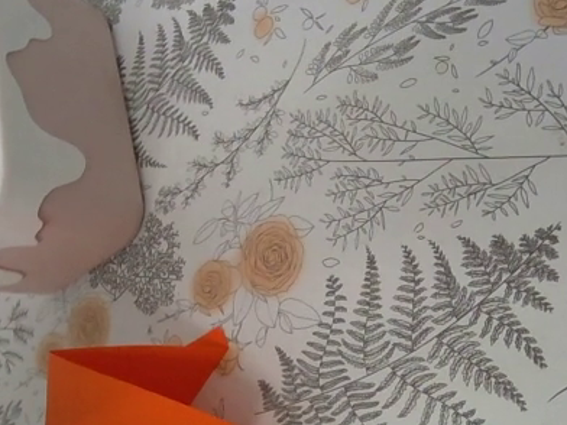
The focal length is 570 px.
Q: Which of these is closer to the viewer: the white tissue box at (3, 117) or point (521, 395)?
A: Point (521, 395).
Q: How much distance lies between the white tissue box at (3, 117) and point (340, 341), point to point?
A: 19.6 cm.
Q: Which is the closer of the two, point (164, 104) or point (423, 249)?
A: Point (423, 249).
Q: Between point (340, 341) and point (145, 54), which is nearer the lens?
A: Point (340, 341).
